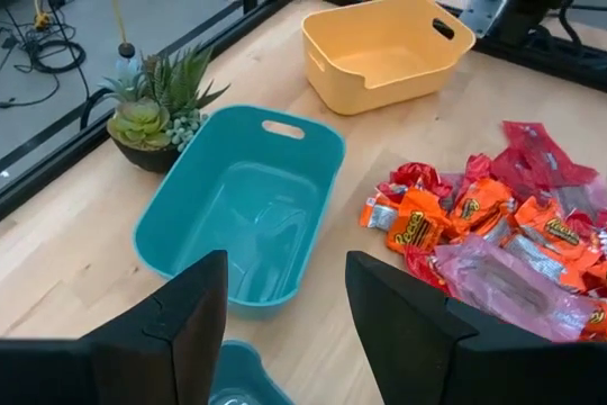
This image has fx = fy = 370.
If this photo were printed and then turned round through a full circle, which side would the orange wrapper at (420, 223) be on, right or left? right
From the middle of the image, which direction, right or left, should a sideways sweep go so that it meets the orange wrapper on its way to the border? right
